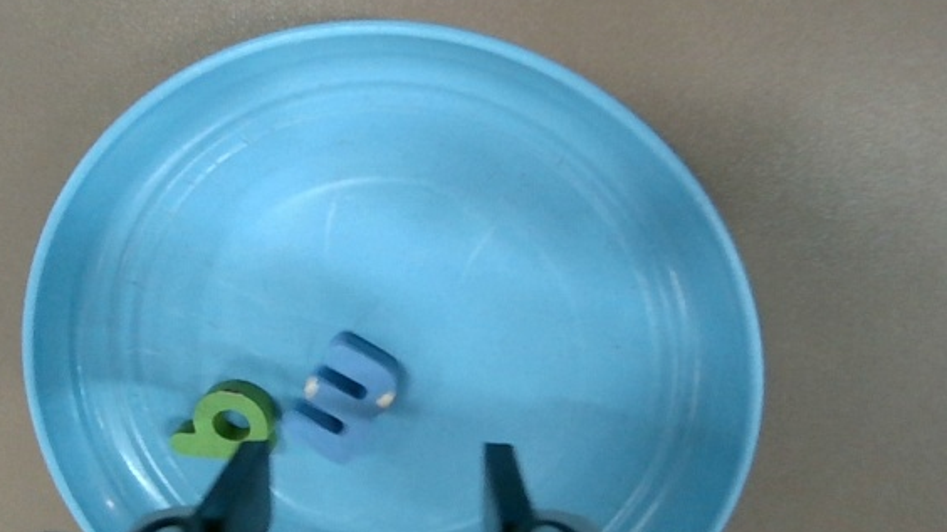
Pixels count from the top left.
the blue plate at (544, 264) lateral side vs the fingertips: right
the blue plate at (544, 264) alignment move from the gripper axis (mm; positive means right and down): (47, -57)
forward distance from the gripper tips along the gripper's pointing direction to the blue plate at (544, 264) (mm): 27
